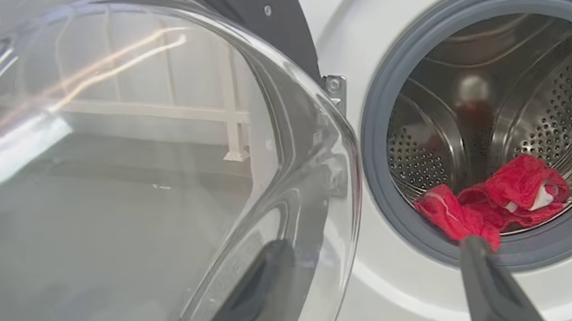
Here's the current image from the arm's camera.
**How far is point (471, 137) from me, looking through this camera? (in cm) Answer in JSON.**
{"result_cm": 76}

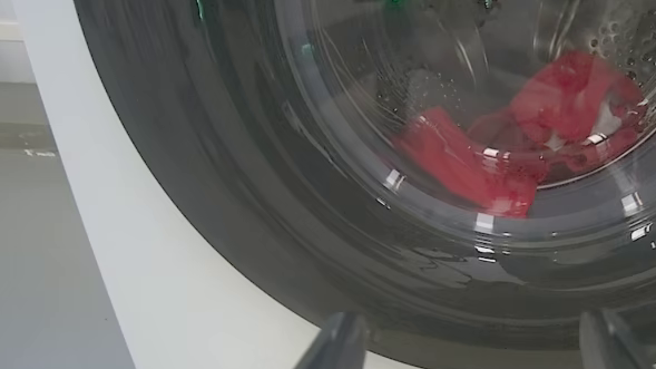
**How far is point (495, 194) from me, looking through this camera? (in cm) Answer in JSON.**
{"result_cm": 39}

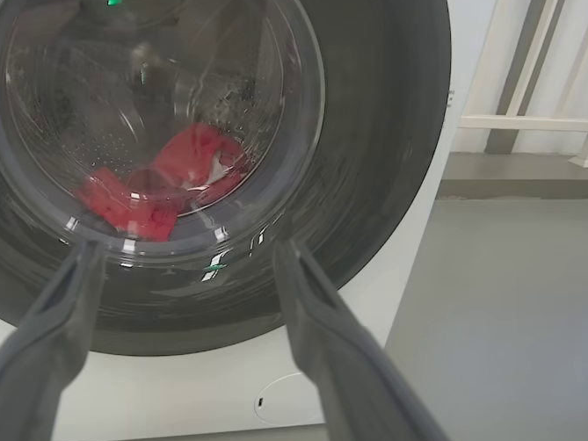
**How far is point (57, 75) from me, looking through this camera? (in cm) Answer in JSON.**
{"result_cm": 37}

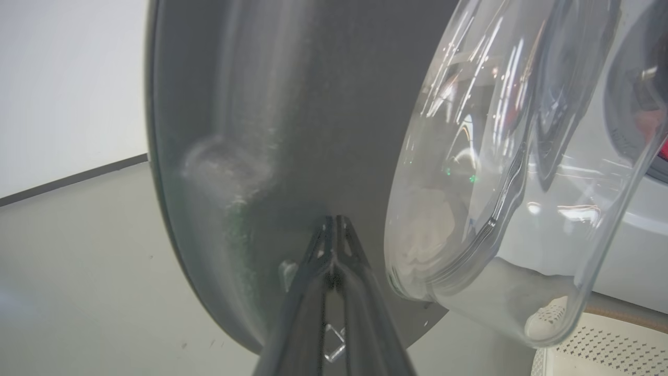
**How far is point (53, 342) from me, looking through this camera? (in cm) Answer in JSON.**
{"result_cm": 49}

